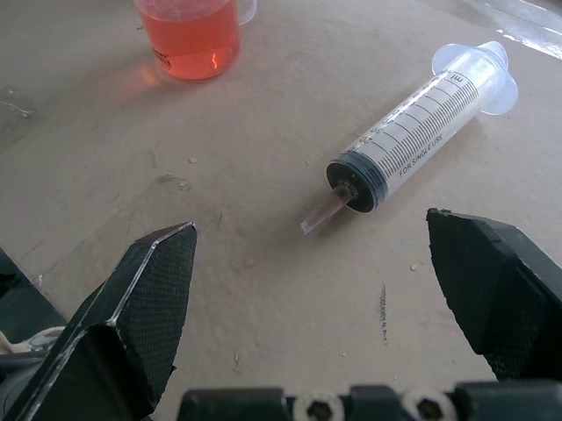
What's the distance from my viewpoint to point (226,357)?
16.2 cm.

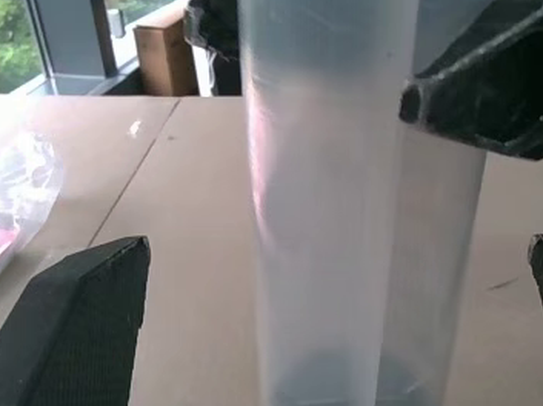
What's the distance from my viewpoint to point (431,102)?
6.7 cm.

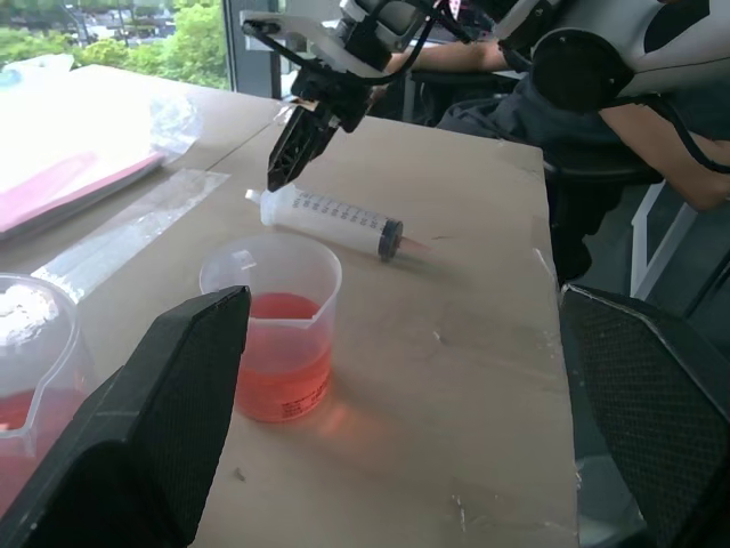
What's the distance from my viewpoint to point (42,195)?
43.2 cm.

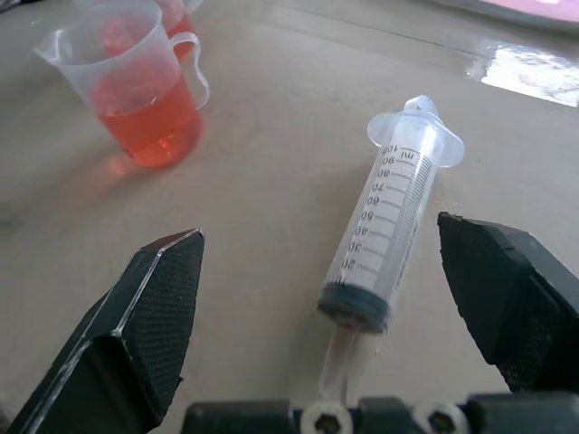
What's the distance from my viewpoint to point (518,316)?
6.7 cm.

